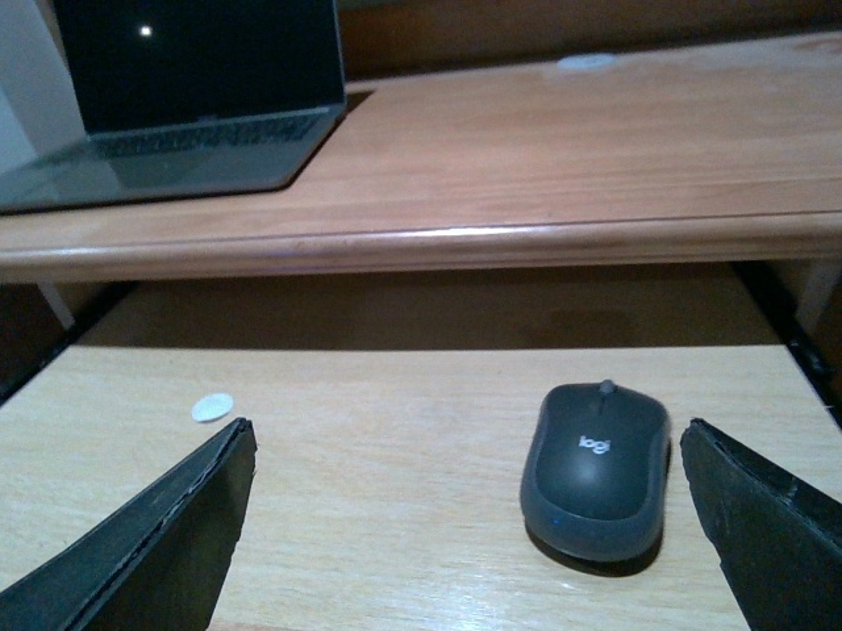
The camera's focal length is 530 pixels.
Question: Which vertical edge of the frame is the closest one to the mouse, right or left?
Options: left | right
Answer: right

Question: Swiping the mouse toward the gripper: right or left, from the camera's view?
Options: right | left
Answer: left

